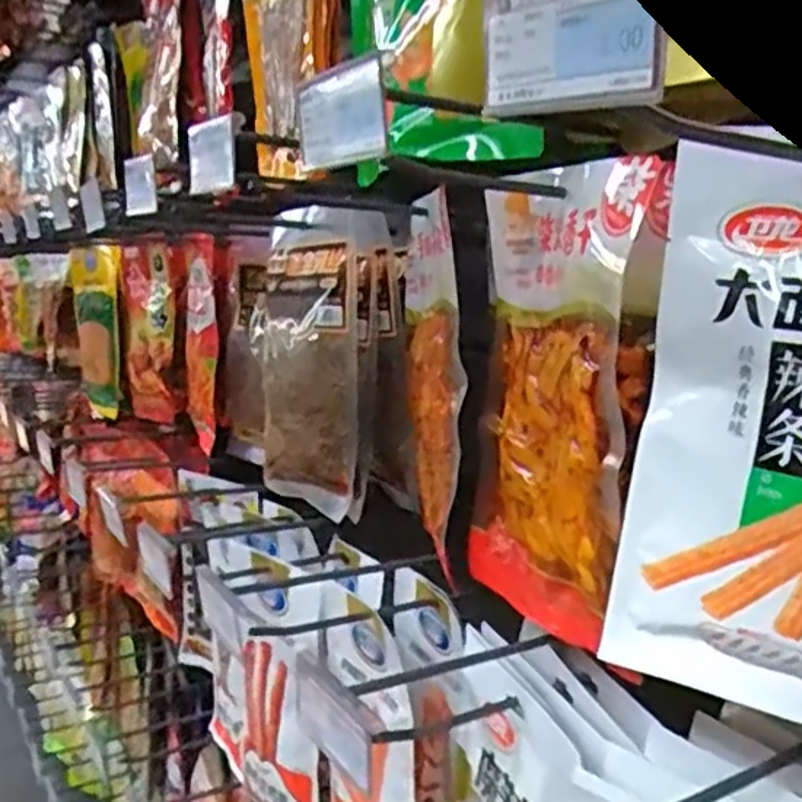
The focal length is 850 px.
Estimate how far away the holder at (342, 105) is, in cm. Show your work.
Opposite edges: (345, 62), (345, 166)
Physical size: about 4.7 cm
Apparent size = 166 - 62 = 104 px
Distance from the camera = focal length * physical size / apparent size = 850 * 4.7 / 104 = 38.4 cm
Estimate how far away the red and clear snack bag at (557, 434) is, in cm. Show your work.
Opposite edges: (611, 158), (557, 638)
Physical size: about 27.0 cm
Apparent size = sqrt((611 - 557)^2 + (638 - 158)^2) = 483 px
Distance from the camera = focal length * physical size / apparent size = 850 * 27.0 / 483 = 47.5 cm
